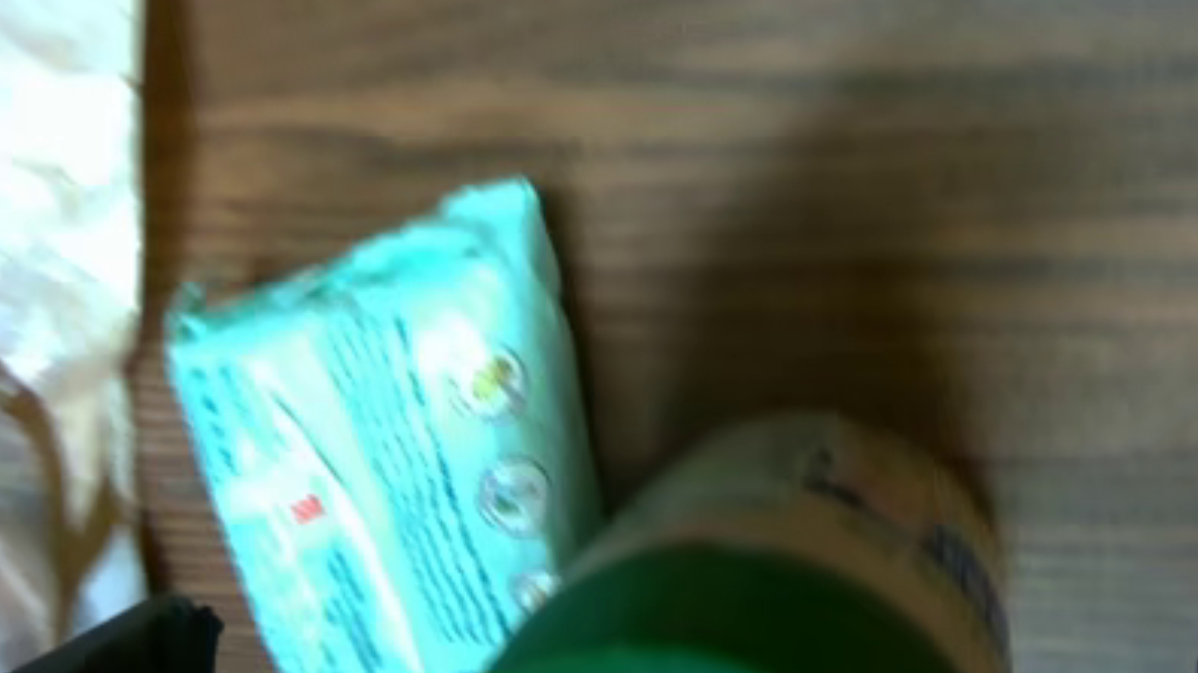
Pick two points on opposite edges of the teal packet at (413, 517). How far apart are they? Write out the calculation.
Physical size ≈ 6.6 cm
Endpoints: (240, 580), (585, 456)
Size in the image = √((585 − 240)² + (580 − 456)²) = 367 px
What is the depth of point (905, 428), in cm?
17.0
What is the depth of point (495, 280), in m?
0.157
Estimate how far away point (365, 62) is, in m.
0.183
